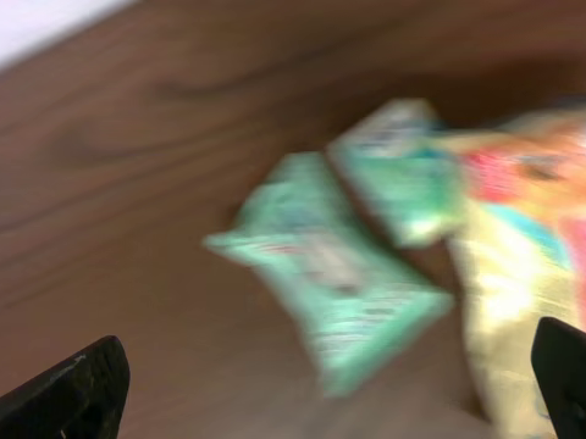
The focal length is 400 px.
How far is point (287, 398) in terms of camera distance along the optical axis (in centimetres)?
24.6

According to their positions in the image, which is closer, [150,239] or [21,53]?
[150,239]

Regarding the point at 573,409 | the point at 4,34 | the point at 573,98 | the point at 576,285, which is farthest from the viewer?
the point at 4,34

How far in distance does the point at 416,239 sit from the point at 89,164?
0.725ft

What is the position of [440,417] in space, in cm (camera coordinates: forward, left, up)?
(23.6, -9.0, -12.1)

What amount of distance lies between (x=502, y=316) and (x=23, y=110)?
0.344 m

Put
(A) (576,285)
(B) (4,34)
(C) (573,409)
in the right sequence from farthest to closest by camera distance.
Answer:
(B) (4,34) → (A) (576,285) → (C) (573,409)

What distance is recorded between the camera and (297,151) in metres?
0.263

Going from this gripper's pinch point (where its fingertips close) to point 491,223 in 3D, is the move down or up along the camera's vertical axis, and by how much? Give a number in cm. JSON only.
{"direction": "up", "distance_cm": 3.2}

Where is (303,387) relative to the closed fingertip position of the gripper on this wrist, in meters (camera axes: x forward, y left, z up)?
(0.151, 0.000, -0.070)

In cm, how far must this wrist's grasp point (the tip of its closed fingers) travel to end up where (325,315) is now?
13.2

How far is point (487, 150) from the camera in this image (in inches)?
8.70

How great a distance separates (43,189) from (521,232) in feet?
1.012

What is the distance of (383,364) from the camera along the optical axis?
0.243 meters

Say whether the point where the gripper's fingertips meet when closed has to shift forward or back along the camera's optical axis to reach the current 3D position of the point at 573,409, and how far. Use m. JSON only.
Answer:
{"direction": "back", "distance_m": 0.018}

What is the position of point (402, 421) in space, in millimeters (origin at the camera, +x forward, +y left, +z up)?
(238, -67, -124)

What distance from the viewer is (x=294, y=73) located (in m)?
0.270

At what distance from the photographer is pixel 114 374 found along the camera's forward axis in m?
0.087

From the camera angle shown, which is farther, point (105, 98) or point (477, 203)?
point (105, 98)

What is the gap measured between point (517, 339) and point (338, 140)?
165 millimetres

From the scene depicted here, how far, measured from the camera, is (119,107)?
0.280 metres

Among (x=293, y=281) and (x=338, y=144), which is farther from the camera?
(x=338, y=144)

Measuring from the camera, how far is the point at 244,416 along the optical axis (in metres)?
0.247

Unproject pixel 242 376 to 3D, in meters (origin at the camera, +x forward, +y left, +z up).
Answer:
(0.250, 0.031, -0.098)

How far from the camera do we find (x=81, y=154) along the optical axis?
0.278m

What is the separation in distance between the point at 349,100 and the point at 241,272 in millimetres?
135

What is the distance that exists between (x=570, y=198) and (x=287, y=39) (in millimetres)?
207
